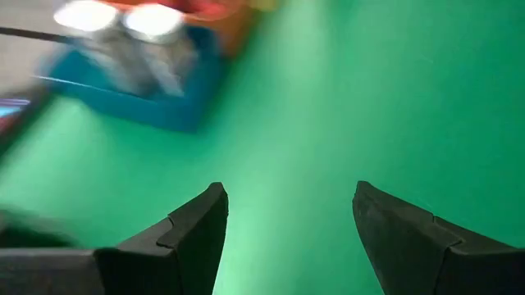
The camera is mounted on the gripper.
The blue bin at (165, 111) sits 22 centimeters from the gripper's fingertips.
